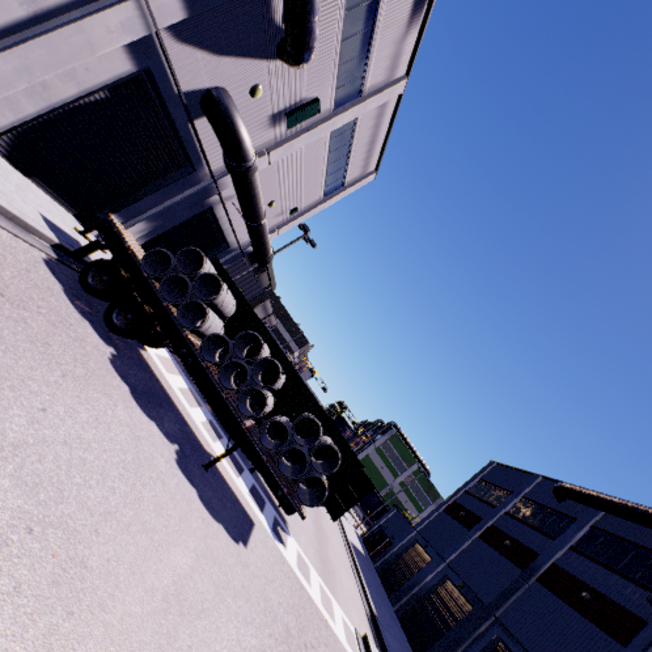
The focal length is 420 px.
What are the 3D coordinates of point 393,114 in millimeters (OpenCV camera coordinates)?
(3582, -10976, 21478)

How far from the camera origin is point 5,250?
8863 mm

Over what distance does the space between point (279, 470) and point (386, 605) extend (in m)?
22.2

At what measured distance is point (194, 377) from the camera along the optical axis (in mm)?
12097

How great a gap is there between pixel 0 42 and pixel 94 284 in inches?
212

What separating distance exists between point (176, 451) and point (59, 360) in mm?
3618

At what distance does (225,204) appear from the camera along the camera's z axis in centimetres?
1994

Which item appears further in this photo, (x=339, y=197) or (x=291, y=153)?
(x=339, y=197)

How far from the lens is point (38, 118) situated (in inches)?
433

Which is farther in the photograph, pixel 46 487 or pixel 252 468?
pixel 252 468

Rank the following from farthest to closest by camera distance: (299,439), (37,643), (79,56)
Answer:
(299,439) → (79,56) → (37,643)

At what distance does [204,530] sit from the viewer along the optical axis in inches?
348

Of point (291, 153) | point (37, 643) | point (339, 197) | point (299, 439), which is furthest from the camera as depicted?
point (339, 197)

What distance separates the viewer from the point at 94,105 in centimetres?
1195

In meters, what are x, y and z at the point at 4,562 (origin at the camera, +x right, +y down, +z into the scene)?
(-2.93, 2.18, 4.16)

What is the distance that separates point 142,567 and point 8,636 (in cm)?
244

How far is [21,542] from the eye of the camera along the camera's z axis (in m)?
4.48

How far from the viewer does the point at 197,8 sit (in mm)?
10506

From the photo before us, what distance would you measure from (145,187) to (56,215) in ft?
11.8

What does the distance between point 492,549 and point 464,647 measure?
293 inches

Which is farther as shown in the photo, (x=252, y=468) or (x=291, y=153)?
(x=291, y=153)

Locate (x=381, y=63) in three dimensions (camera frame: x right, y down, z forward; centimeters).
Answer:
(237, -1086, 1715)

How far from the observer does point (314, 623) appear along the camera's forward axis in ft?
37.9
